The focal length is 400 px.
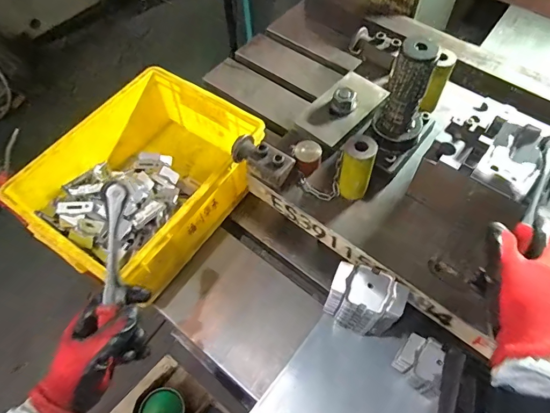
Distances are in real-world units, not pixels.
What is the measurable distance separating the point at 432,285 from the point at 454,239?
0.079m

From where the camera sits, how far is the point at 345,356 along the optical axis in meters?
0.585

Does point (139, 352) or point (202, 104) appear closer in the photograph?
point (139, 352)

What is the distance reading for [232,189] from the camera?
68.1cm

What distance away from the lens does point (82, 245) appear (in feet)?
2.009

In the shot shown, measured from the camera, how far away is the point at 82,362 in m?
0.398

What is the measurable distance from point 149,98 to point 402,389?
648 millimetres

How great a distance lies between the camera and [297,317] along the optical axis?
2.042 ft

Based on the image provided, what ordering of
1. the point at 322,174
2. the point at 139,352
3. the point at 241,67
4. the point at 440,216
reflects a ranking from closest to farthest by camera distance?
the point at 139,352
the point at 440,216
the point at 322,174
the point at 241,67

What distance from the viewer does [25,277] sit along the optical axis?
1.729m

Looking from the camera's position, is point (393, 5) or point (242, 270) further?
point (393, 5)

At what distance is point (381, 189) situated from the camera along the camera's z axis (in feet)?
1.908

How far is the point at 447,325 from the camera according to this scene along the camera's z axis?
50.5 centimetres

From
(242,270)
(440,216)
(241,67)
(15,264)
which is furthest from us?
(15,264)

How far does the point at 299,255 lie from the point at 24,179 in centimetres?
44.8

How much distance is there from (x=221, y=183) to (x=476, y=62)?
0.583 meters

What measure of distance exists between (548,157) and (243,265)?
0.452 metres

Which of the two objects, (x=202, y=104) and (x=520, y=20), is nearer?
(x=202, y=104)

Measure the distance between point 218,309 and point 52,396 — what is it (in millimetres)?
283

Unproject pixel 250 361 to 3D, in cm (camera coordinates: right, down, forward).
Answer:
(-3.6, 22.9, 59.5)

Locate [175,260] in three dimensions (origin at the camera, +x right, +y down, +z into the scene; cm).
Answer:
(-16.2, 8.7, 65.9)

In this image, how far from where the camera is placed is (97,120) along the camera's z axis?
2.275ft

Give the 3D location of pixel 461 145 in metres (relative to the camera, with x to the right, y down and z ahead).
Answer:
(0.231, -0.075, 0.490)
